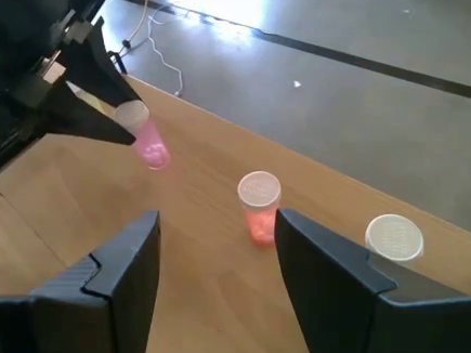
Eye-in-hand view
Right or left: which way to slide the gripper toward the red-orange bottle at pixel <258, 206>? Answer: right
The red-orange bottle at pixel <258, 206> — how far ahead of the fingertips along the approach axis, in cm? Round it. Digits only. Answer: 9
Check whether the end effector's approach axis comes within 4 cm of the pink medicine bottle at pixel <148, 144>. Answer: No.
